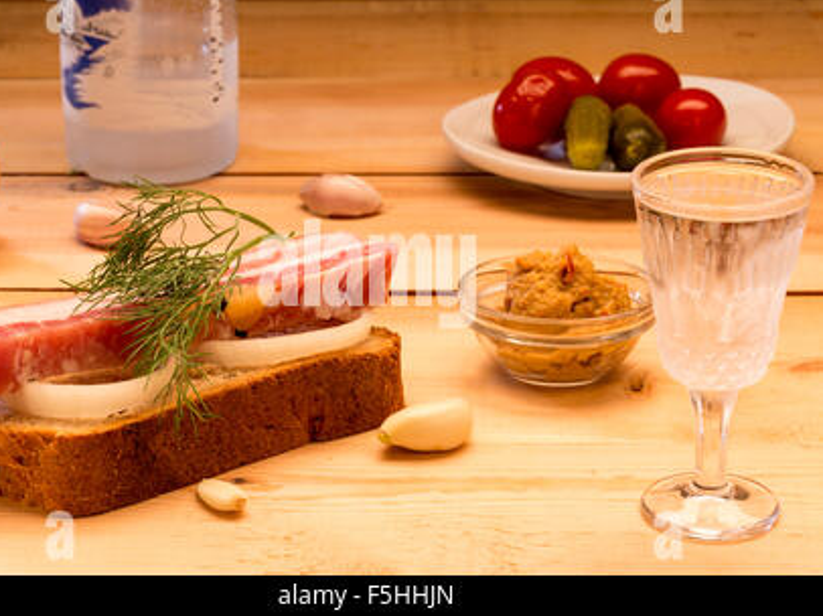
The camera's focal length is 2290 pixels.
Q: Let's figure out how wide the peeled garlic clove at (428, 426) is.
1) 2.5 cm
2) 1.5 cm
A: 2
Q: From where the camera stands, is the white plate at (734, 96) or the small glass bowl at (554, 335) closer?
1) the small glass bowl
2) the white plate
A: 1
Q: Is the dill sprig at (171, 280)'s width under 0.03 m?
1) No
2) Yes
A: 1
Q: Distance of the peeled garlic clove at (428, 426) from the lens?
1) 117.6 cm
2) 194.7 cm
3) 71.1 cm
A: 3
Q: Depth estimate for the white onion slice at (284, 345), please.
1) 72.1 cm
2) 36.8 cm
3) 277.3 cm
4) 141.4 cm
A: 1
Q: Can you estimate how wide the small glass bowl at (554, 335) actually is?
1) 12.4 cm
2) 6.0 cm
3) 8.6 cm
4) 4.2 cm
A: 2
